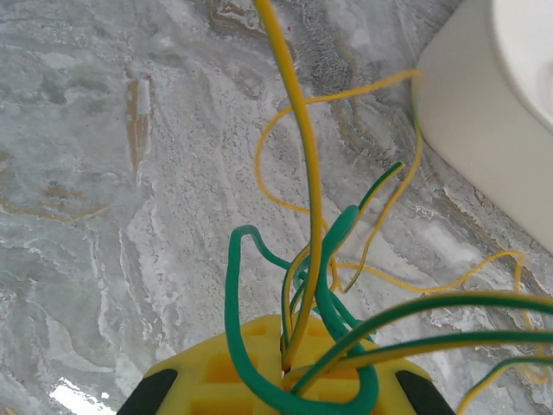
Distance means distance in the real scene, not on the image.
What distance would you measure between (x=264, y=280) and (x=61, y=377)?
0.332ft

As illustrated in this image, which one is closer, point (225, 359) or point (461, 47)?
point (225, 359)

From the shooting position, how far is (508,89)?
0.129 meters

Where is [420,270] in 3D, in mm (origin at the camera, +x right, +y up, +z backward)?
(79, -35, -192)

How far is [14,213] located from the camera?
0.157 m

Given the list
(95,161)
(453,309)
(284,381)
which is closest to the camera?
(284,381)

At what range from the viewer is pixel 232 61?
7.42 inches

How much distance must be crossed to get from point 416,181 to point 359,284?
7.0 centimetres

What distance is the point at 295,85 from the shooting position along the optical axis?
0.628 ft

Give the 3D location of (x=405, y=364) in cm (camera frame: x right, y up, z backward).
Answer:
(2.4, -3.1, -6.6)

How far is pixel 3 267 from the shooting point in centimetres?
15.3

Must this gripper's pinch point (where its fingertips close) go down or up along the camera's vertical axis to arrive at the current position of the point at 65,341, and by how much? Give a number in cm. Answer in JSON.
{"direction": "down", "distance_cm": 2.6}

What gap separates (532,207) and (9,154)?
26.1cm

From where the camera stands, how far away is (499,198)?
7.33 inches

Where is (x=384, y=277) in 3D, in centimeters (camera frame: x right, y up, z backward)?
(5.7, -3.8, -18.7)

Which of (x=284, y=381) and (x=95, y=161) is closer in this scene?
(x=284, y=381)

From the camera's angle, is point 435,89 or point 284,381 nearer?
point 284,381

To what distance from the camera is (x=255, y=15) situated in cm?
19.5

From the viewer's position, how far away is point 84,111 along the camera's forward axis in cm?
17.0

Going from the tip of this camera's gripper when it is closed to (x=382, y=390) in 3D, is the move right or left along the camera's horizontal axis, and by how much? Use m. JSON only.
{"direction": "right", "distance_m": 0.016}

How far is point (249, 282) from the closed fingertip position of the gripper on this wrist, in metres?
0.082

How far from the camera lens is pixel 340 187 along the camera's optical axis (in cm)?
19.0

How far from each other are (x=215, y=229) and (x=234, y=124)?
0.188ft

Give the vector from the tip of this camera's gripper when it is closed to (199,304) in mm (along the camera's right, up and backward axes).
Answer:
(-41, -13, -74)

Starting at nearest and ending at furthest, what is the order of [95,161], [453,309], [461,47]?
1. [461,47]
2. [95,161]
3. [453,309]

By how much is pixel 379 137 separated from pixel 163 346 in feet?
0.528

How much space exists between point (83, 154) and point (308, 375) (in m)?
0.158
